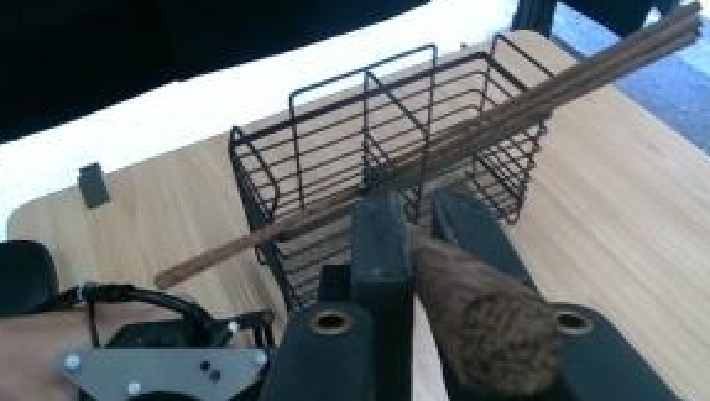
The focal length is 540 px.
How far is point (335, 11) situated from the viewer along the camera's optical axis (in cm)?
141.6

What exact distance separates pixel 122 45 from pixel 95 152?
0.310 metres

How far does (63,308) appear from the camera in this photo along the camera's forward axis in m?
0.321

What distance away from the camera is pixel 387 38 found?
153.6 cm

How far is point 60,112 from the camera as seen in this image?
1212 millimetres

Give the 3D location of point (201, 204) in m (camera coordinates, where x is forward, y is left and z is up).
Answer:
(0.482, 0.136, -0.003)

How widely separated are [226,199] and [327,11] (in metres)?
1.043

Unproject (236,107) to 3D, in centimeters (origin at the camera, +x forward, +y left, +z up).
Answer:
(143.5, 31.3, 24.6)

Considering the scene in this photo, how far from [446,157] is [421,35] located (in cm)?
126.6

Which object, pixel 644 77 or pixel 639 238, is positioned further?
pixel 644 77

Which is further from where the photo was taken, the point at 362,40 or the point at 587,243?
the point at 362,40

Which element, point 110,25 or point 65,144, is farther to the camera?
point 65,144

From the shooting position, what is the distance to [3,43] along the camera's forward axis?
105.4cm

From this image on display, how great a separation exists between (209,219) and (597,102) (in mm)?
408

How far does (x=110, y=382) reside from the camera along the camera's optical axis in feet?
0.755

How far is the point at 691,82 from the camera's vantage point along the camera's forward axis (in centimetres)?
156.7

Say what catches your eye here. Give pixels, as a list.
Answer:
- chopstick (481,323)
- wire basket (389,174)

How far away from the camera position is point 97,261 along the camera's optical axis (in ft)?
1.457
